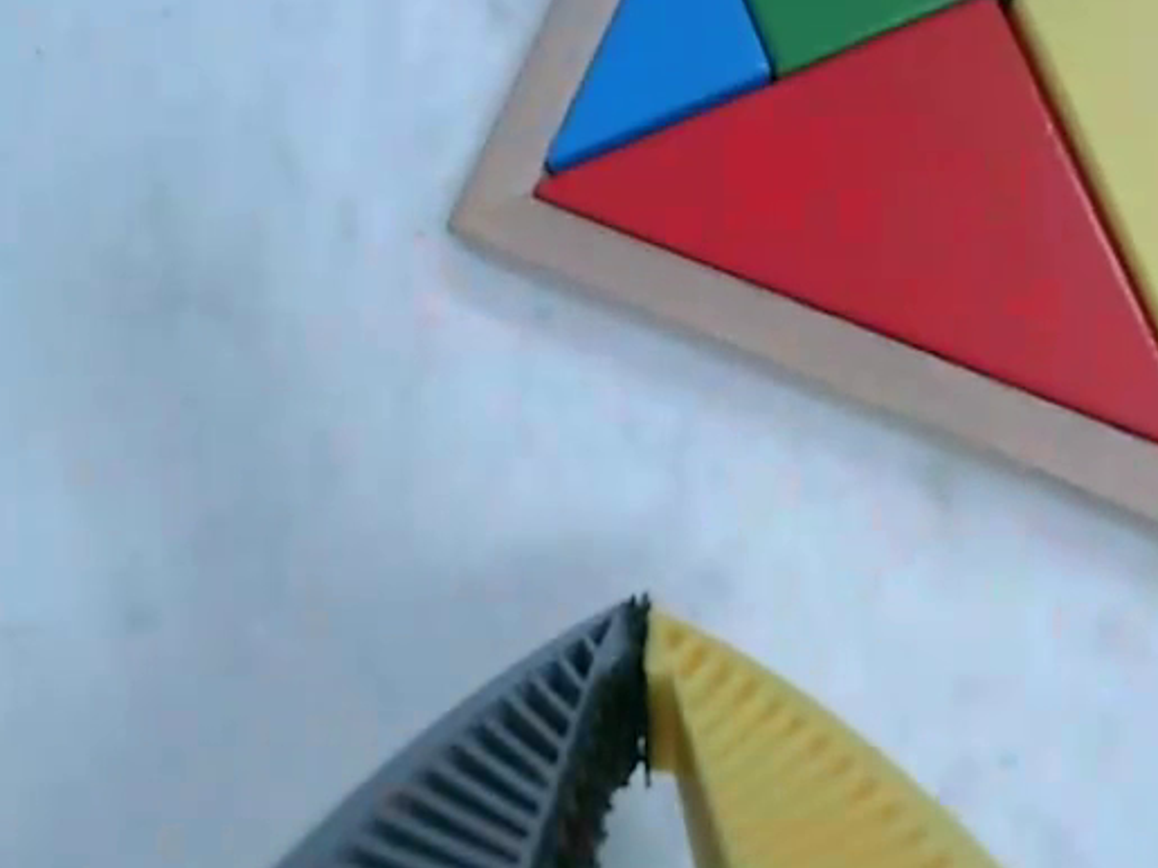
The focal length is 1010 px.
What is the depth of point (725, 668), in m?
0.117
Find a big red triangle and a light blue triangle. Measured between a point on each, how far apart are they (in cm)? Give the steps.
Big red triangle: at (893, 187), depth ≈ 14.7 cm
Light blue triangle: at (680, 52), depth ≈ 15.4 cm
Gap across the image ≈ 3.8 cm
Depth gap = 15.4 - 14.7 = 0.7 cm
Distance = sqrt(gap across the image^2 + depth gap^2) = sqrt(3.8^2 + 0.7^2) = 3.9 cm
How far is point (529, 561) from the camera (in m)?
0.147
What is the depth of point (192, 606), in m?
0.153
